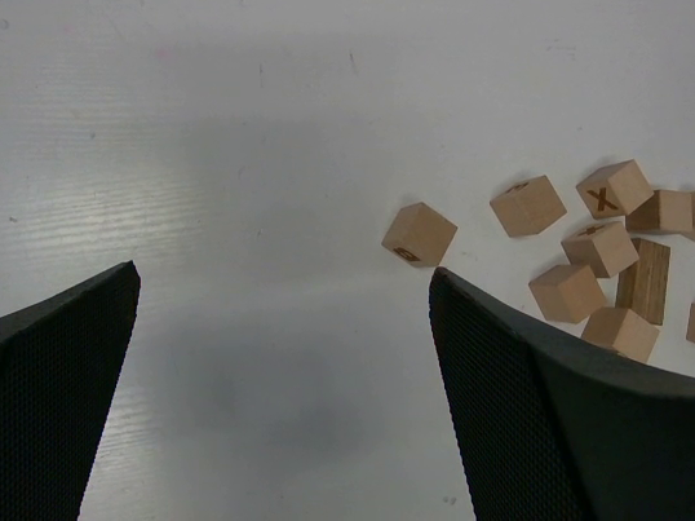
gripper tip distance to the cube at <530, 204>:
24 cm
